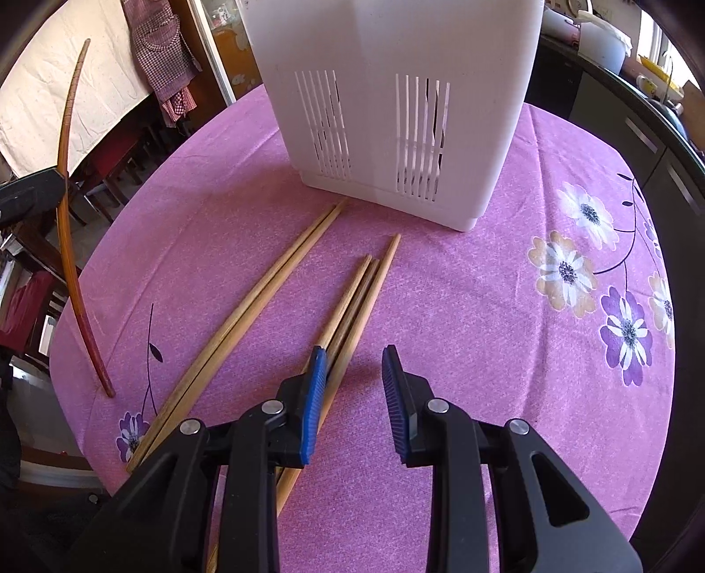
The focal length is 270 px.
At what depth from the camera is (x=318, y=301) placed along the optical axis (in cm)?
15.1

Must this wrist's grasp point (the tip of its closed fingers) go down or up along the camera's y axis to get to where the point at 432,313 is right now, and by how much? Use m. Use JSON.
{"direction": "up", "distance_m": 0.025}

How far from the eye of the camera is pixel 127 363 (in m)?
0.146

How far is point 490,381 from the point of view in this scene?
119 mm

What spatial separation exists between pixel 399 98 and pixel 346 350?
0.403 feet

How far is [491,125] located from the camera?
0.289 ft

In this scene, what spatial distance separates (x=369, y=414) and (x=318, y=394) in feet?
0.127

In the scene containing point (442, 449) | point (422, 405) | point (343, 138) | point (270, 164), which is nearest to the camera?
point (442, 449)

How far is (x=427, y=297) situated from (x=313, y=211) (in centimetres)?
9.7

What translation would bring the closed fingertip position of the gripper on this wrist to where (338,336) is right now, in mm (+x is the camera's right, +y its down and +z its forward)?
(-7, -13, 9)

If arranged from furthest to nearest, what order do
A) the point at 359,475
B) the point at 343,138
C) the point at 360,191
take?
the point at 360,191 → the point at 343,138 → the point at 359,475

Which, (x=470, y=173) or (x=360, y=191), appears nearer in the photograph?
(x=470, y=173)

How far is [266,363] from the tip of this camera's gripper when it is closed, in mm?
47

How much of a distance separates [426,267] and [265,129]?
23.8 centimetres

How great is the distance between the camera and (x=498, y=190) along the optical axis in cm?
17.6

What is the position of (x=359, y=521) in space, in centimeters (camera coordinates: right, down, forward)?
(0.5, 11.1, 9.5)

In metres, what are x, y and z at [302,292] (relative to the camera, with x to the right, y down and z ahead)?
(-0.027, 0.001, 0.155)

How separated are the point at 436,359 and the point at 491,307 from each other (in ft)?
0.145

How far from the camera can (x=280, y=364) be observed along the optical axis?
0.137 meters

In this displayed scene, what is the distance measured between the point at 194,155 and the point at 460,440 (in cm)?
35.1

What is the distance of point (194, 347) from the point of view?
0.480 ft

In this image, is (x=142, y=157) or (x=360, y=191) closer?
(x=360, y=191)

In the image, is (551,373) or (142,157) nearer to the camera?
(551,373)

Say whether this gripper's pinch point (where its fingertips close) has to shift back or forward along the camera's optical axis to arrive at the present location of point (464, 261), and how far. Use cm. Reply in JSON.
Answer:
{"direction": "forward", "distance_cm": 2.2}

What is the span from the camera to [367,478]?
0.106 m

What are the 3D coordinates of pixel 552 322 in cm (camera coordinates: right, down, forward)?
(11.9, 1.9, 12.7)

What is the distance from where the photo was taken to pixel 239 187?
8.18 inches
